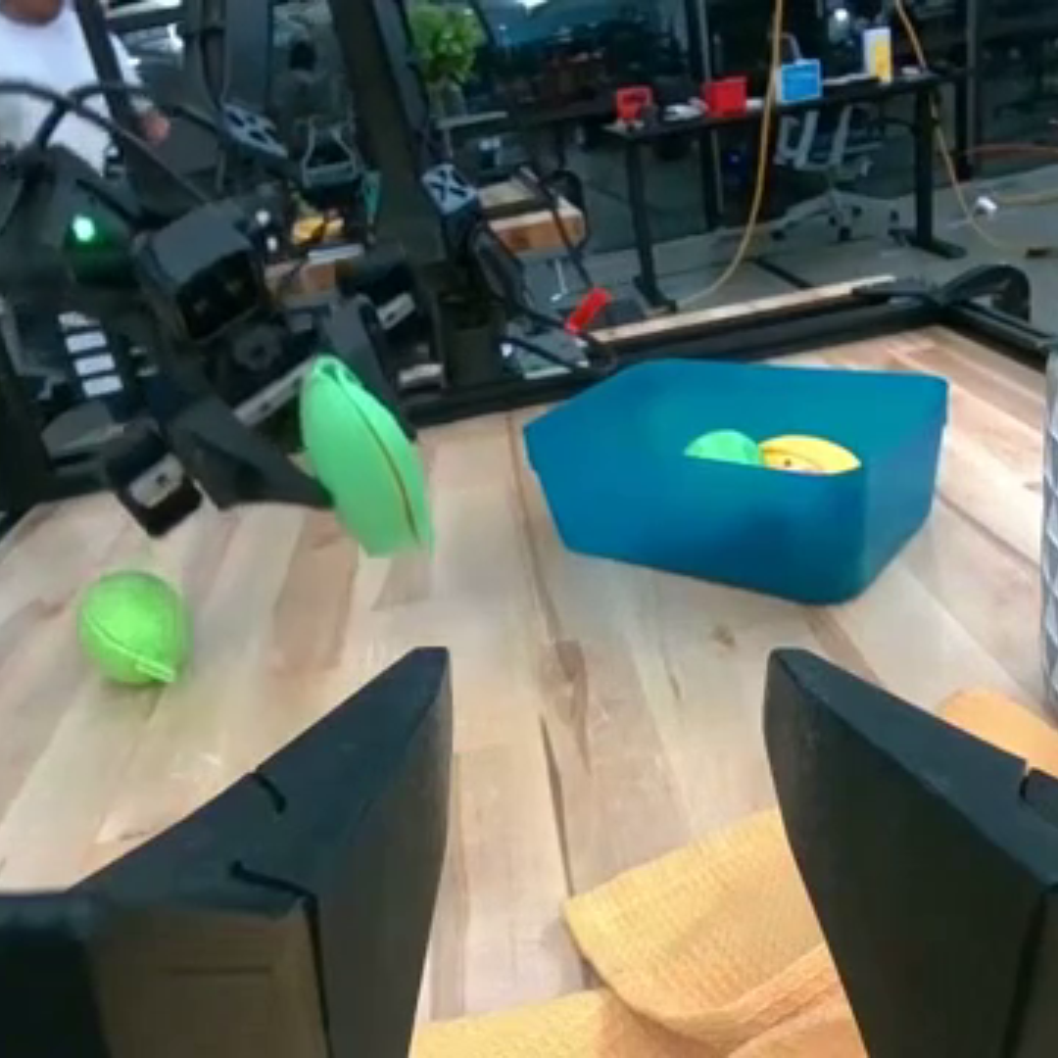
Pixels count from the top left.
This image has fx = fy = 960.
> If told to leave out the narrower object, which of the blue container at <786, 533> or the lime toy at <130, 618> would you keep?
the blue container
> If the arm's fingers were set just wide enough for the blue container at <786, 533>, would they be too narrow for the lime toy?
no
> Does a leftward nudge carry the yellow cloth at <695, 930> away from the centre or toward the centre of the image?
toward the centre
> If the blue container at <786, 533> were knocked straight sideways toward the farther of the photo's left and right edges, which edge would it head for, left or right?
left
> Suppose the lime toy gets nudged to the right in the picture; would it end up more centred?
yes
